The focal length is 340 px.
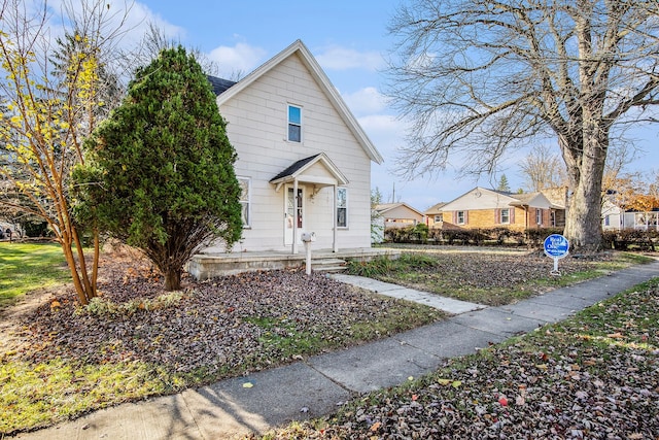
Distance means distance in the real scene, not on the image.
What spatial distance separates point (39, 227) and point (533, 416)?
1101 inches

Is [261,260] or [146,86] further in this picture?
[261,260]

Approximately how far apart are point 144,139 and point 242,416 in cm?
519

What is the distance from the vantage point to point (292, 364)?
12.5ft

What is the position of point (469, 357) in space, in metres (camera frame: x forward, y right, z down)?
(3.85, 1.58, 1.55)

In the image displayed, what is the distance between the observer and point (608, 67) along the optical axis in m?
6.32

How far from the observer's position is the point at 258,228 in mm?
10516

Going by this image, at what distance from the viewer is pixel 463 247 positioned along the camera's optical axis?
69.8 ft

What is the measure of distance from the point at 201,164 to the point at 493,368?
5.70 m

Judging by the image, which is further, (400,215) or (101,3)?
(400,215)

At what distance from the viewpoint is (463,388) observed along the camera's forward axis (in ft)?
10.1

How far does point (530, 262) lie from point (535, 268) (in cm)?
155

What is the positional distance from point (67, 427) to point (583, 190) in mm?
15601

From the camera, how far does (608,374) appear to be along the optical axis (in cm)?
333

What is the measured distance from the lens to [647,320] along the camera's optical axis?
5.07 meters

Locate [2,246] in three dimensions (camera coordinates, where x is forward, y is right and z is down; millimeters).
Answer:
(17188, -16543, 1355)

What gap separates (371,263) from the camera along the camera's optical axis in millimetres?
9906

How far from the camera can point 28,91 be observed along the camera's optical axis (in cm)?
495

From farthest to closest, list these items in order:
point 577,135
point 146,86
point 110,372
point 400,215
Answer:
1. point 400,215
2. point 577,135
3. point 146,86
4. point 110,372

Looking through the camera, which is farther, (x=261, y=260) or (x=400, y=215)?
(x=400, y=215)

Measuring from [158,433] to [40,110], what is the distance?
17.3ft

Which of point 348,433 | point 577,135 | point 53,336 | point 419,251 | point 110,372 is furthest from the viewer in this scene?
point 419,251

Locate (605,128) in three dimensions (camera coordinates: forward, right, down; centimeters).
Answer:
(845, 687, -228)
